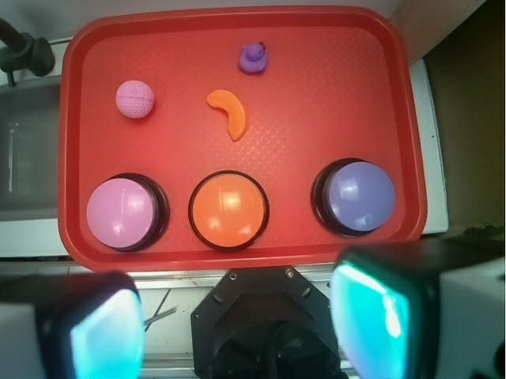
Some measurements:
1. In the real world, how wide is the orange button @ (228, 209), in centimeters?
8.0
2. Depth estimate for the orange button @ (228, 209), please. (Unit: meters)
0.255
